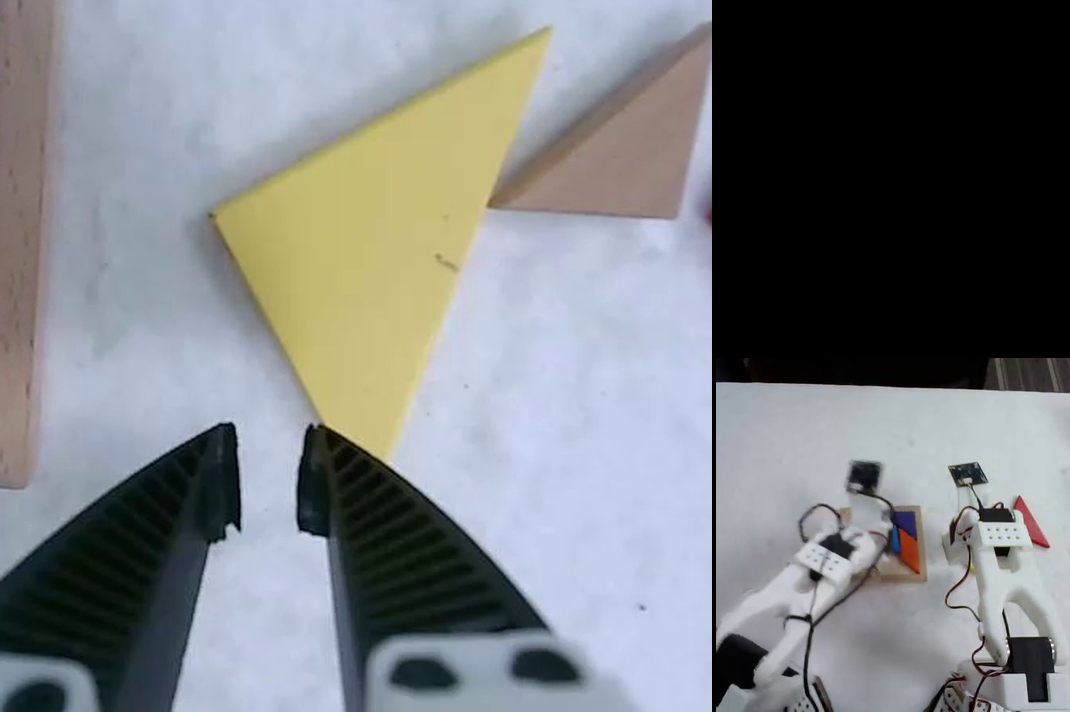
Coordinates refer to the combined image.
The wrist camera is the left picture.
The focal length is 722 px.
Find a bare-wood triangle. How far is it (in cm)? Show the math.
Location: (628, 140)
Edge pixels: (595, 103), (679, 205)
Size in the image = √((679 - 595)² + (205 - 103)²) = 132 px
Actual size ≈ 2.3 cm
Distance = focal length · actual size / size in the image = 722 · 2.3 / 132 = 12.6 cm
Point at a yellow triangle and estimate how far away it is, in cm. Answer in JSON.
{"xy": [381, 274], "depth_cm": 13.5}
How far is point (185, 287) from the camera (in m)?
0.143
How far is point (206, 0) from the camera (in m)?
0.128
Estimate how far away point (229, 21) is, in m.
0.129
